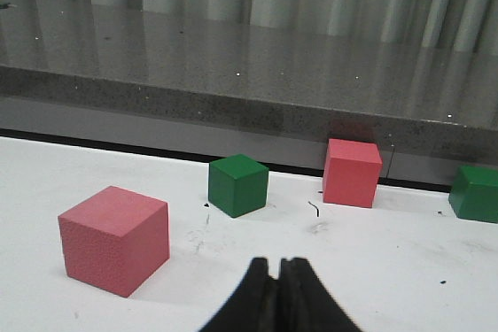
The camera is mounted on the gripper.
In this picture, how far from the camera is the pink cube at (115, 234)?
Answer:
32.6 centimeters.
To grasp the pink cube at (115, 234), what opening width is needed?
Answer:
9.5 centimeters.
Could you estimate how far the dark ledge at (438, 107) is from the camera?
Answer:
59.7 centimeters.
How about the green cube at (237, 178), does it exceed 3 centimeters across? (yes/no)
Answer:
Yes.
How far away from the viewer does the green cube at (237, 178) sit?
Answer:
45.2 centimeters.
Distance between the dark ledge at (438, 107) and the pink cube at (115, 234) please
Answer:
45.6 centimeters.
